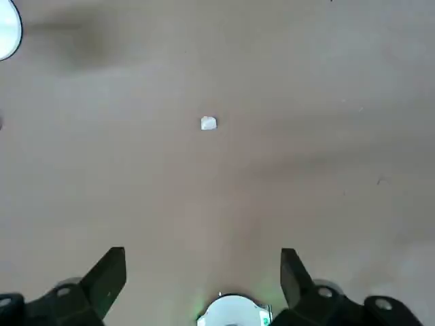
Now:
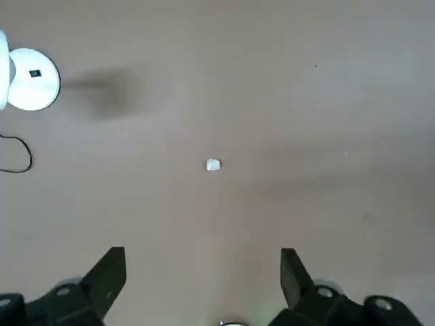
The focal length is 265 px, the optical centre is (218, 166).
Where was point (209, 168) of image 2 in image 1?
[203, 128]
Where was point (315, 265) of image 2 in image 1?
[322, 233]
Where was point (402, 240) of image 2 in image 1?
[419, 205]
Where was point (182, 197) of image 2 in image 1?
[173, 161]
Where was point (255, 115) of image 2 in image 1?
[256, 62]
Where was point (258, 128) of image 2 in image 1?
[260, 78]
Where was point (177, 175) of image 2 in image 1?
[167, 136]
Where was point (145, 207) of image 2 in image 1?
[132, 173]
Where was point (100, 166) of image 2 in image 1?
[78, 126]
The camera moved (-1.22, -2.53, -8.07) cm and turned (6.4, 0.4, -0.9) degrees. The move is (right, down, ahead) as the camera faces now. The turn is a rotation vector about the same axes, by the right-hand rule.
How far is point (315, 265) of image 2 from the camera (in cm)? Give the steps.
Same point in image 1: (322, 233)
Lens distortion: small
Without the rotation = (322, 233) rotated by (-6.4, -0.4, 0.9) degrees = (322, 267)
Disparity in x = 322 - 315 = 7 px, too small to triangulate
Depth ~ 69.2 cm
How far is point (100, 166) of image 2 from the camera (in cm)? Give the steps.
Same point in image 1: (78, 126)
Lens distortion: small
Without the rotation = (78, 126) rotated by (-6.4, -0.4, 0.9) degrees = (78, 154)
Disparity in x = 78 - 100 = -22 px
Pixels from centre = 78 - 218 = -140 px
Depth = (focal length * move right - pixels from centre * move ahead) / disparity = (265 * (-1.22) - (-140) * (-8.07)) / (-22) = (-323.3 - 1129.8) / (-22) = -1453.1 / (-22) = 66.0 cm
